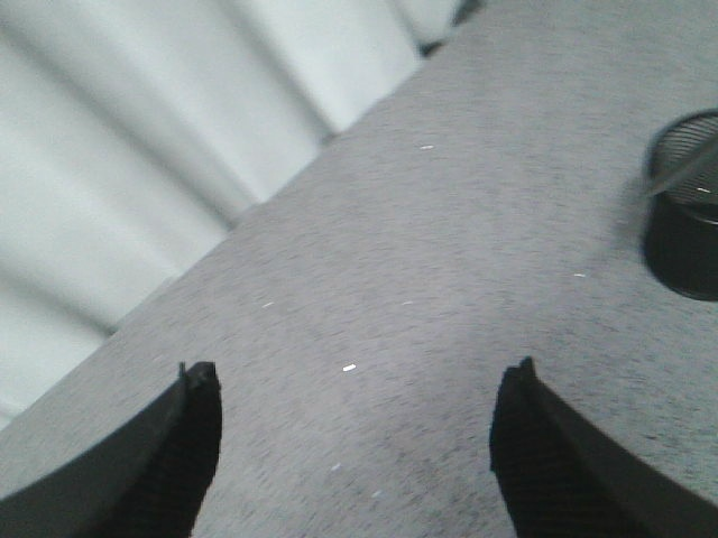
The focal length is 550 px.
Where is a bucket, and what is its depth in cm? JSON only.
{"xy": [687, 235], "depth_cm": 33.9}
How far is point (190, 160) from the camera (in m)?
0.503
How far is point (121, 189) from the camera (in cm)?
44.5
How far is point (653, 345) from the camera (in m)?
0.378
